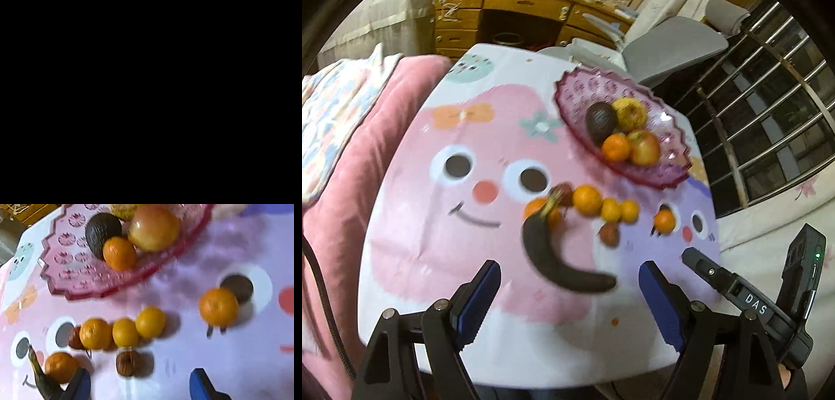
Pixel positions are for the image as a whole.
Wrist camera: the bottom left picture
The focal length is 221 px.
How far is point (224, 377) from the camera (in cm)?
20.4
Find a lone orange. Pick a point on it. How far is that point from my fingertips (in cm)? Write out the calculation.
Where the fingertips would meet: at (141, 376), depth ≈ 12.9 cm
Lone orange: at (218, 307), depth ≈ 20.0 cm
Forward = object depth - fingertip depth = 20.0 - 12.9 = 7.1 cm
Right of the fingertips ≈ 7.3 cm
Down from the fingertips ≈ -4.4 cm
Straight-line distance = √(forward² + right² + down²) = √(7.1² + 7.3² + (-4.4)²) = 11.1 cm
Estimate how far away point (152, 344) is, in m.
0.253
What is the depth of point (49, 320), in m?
0.352
